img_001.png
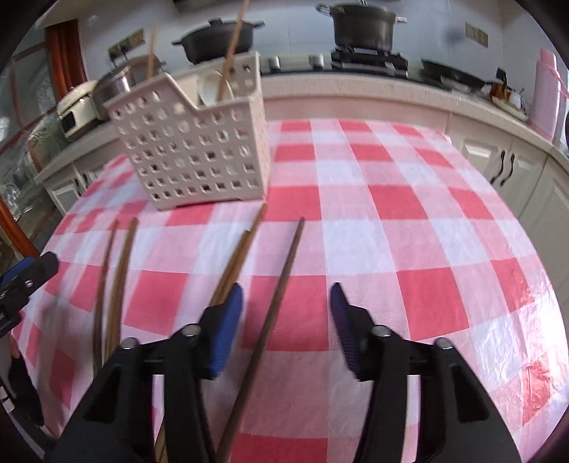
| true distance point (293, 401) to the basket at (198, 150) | 21 centimeters |
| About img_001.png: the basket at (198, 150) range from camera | 18 centimeters |
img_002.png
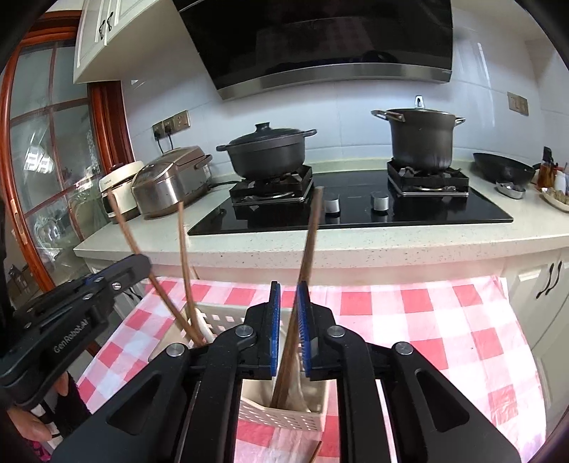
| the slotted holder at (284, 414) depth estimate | 14 centimeters |
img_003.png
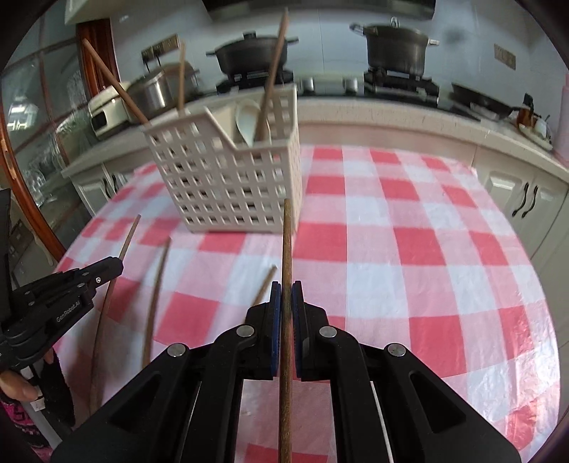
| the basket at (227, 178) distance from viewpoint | 20 centimeters |
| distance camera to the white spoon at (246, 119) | 22 centimeters |
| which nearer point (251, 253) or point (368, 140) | point (251, 253) |
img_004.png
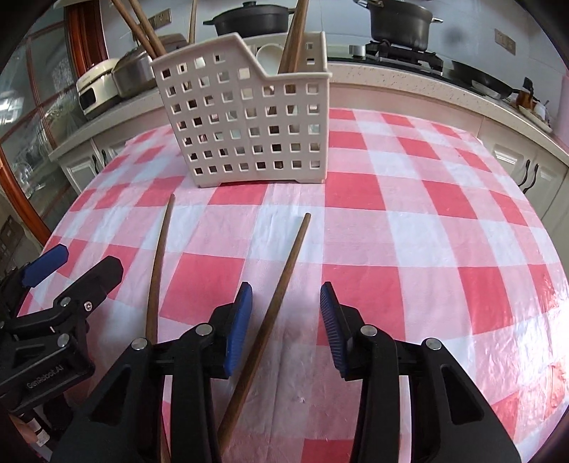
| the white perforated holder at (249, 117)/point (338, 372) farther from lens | the white perforated holder at (249, 117) |
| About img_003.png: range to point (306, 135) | 42 centimeters |
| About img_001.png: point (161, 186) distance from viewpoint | 21 centimeters |
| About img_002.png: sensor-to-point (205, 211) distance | 65 centimeters |
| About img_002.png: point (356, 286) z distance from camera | 39 centimeters |
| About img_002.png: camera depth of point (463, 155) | 67 centimeters |
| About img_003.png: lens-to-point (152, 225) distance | 29 centimeters |
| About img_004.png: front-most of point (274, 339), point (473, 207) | point (274, 339) |
